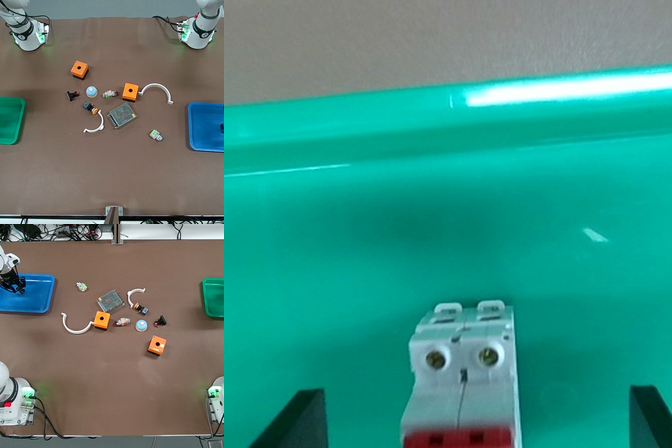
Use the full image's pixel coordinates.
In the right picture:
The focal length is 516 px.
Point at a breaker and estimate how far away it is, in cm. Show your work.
Location: (462, 419)
Edge pixels: (402, 416), (519, 413)
Apparent span = sqrt((519 - 402)**2 + (416 - 413)**2) = 117 px
Physical span ~ 3.6 cm
Distance = focal length * physical span / apparent span = 516 * 3.6 / 117 = 15.9 cm
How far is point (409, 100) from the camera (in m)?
0.174
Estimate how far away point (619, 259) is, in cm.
21.1
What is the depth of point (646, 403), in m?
0.135
